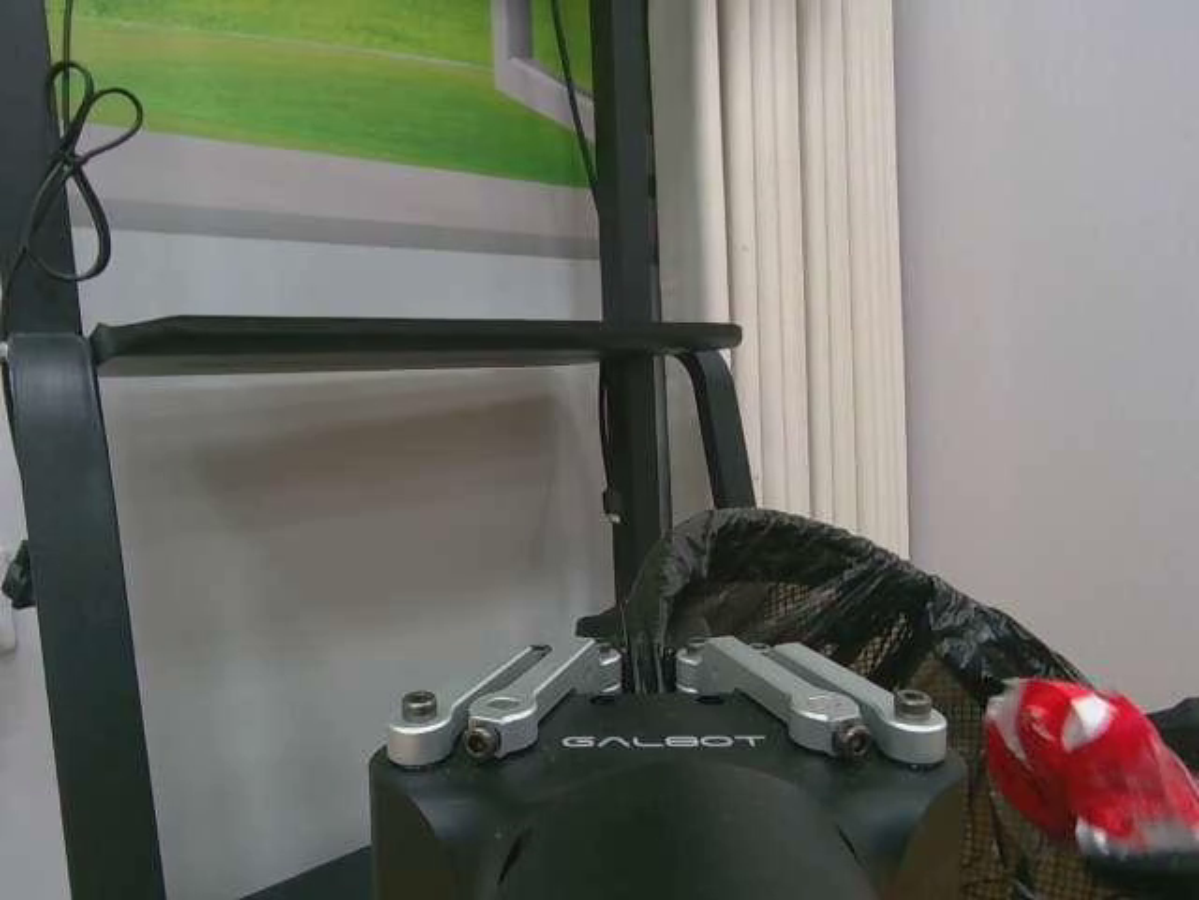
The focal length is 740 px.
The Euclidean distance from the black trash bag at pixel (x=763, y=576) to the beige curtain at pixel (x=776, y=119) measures 753 millimeters.
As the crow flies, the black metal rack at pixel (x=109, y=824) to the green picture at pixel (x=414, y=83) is 700 millimeters.
